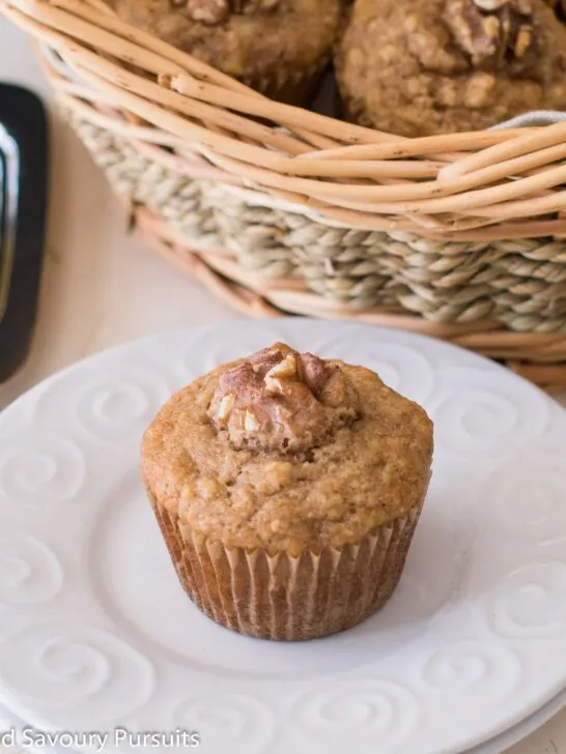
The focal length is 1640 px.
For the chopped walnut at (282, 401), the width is 3.6 cm.
